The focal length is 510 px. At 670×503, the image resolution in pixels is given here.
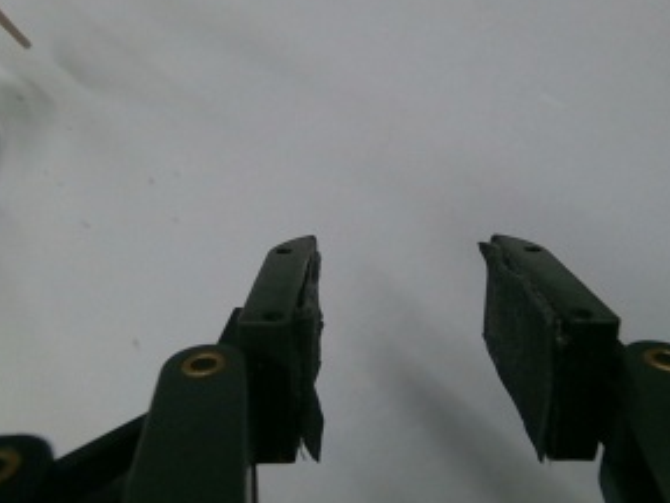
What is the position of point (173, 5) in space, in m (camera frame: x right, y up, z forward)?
(-0.077, 0.118, 0.244)

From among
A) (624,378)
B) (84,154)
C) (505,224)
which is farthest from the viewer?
(84,154)

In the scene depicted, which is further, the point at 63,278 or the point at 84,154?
the point at 84,154

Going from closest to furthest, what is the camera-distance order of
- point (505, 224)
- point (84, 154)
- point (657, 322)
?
point (657, 322) < point (505, 224) < point (84, 154)

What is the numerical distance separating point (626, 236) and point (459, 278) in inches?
2.09

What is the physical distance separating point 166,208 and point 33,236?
0.05 m

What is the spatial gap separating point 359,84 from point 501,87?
0.06 metres

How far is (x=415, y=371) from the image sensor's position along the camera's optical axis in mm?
141

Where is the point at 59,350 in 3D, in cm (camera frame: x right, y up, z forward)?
(-8.7, -3.1, 16.4)

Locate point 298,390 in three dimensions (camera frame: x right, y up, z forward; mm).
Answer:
(-5, -19, 71)

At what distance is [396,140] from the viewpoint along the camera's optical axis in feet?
0.60

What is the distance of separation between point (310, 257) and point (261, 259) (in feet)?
0.25

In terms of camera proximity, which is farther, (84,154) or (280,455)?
(84,154)

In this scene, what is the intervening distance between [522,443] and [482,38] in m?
0.15

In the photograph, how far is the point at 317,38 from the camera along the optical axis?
0.22 meters

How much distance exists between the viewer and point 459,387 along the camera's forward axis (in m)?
0.14

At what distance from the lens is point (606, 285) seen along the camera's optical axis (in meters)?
0.14

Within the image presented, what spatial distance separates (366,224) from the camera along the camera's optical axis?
16.8cm

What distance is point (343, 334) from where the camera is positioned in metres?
0.15

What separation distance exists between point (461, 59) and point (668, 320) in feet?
0.40

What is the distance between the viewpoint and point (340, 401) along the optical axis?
0.462 ft

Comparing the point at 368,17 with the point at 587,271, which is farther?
the point at 368,17

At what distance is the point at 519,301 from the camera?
0.08 m
